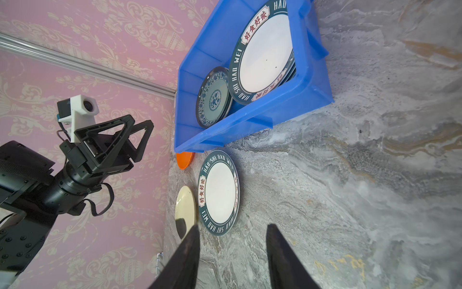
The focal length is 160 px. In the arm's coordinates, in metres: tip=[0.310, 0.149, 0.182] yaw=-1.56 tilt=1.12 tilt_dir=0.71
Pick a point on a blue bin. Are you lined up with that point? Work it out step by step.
Blue bin: pixel (222, 35)
Spot straight below the gripper: (344, 212)
Error right in the image ≈ -0.159 m
Error up in the image ≈ 0.344 m
Image right, in the arm's axes = (cos(yaw), sin(yaw)) = (cos(-1.56), sin(-1.56)) = (0.011, -1.000)
Image up, in the arm's axes = (-sin(yaw), cos(yaw)) = (1.000, 0.011)
Move = error right × image right + error up × image up = -0.159 × (0.011, -1.000) + 0.344 × (1.000, 0.011) = (0.342, 0.163) m
New position = tip + move = (0.310, 0.149) + (0.342, 0.163) = (0.652, 0.312) m
Length of the move = √(0.342² + 0.163²) = 0.379 m
Lined up (within 0.02 m)? 0.379 ≥ 0.02, so no
